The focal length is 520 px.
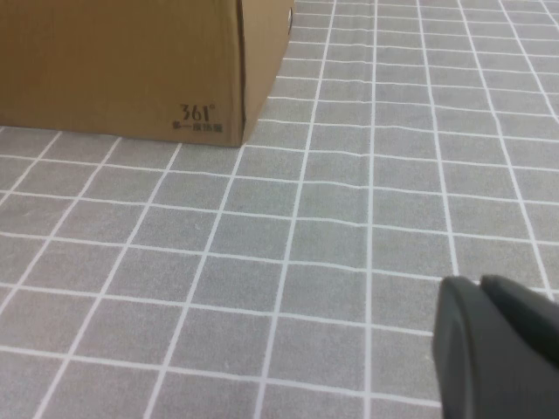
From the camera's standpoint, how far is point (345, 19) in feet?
1.939

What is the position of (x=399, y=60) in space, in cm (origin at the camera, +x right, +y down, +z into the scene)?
(12.4, -15.1, 51.2)

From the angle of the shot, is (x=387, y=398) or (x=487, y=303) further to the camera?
(x=387, y=398)

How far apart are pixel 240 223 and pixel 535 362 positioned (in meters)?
0.260

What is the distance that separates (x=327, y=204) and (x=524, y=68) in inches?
11.21

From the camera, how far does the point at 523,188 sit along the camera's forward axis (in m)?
0.360

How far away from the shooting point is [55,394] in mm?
243

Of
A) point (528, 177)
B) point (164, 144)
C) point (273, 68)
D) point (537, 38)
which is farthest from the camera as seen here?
point (537, 38)

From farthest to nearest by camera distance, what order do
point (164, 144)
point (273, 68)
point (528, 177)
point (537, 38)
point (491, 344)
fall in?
1. point (537, 38)
2. point (273, 68)
3. point (164, 144)
4. point (528, 177)
5. point (491, 344)

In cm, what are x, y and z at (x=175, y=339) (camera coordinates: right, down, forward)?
(-4.9, 6.2, 26.6)

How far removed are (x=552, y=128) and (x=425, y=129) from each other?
10.0 centimetres

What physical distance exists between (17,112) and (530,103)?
0.417m

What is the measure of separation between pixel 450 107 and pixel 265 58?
0.527 ft

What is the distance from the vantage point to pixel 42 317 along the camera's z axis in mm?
277

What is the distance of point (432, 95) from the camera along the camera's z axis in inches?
18.11

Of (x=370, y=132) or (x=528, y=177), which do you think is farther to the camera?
(x=370, y=132)

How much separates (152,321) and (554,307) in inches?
8.40

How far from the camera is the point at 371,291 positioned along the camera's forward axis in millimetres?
290

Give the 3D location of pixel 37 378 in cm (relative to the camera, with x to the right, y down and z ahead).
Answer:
(-11.0, 7.7, 24.9)

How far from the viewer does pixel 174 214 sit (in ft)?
1.114

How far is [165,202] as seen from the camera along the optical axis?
13.74 inches

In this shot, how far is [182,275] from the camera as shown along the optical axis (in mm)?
298

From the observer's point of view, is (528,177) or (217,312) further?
(528,177)
